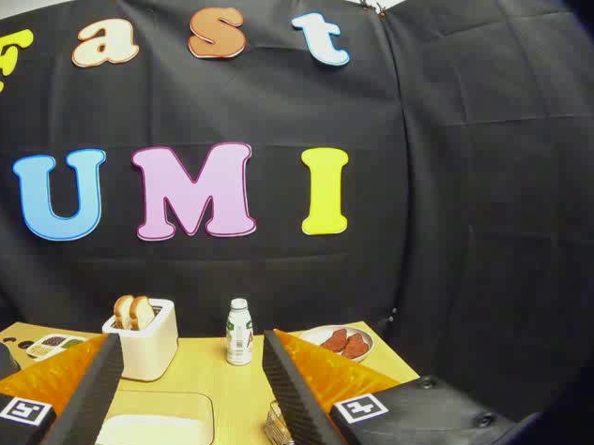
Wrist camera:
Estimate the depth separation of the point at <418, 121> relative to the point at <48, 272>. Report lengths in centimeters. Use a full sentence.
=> The front-to-back separation from the point at <48, 272> back to the point at <418, 121> is 36.3 cm.
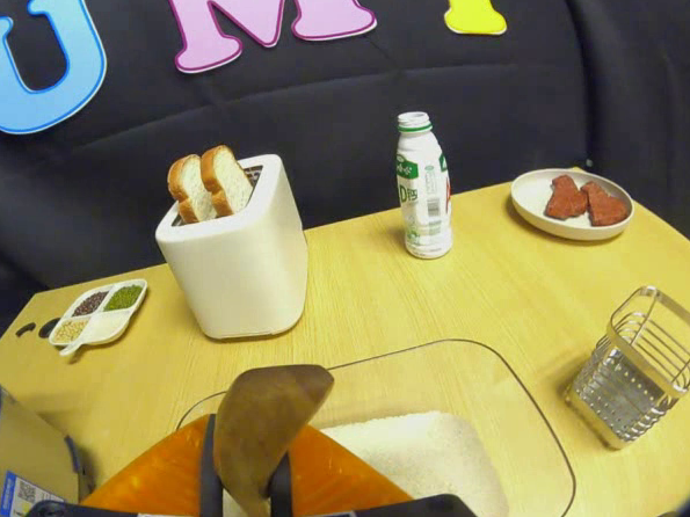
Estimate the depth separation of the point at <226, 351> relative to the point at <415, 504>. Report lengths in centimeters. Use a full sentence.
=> The front-to-back separation from the point at <415, 504> back to the point at <226, 351> is 32.6 cm.
